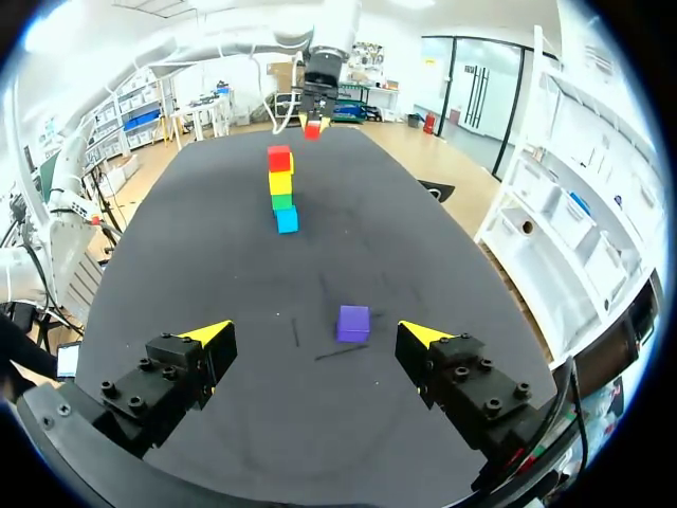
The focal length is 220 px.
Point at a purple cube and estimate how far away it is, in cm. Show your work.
Position in the image: (354, 323)
Opposite edges: (336, 322), (370, 326)
Size in pixels = sqrt((370 - 336)**2 + (326 - 322)**2) = 34 px
True size ~ 3.3 cm
Distance = focal length * true size / size in pixels = 220 * 3.3 / 34 = 21.4 cm
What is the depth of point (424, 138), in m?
3.250
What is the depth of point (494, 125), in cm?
234.7
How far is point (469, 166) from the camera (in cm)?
258.2
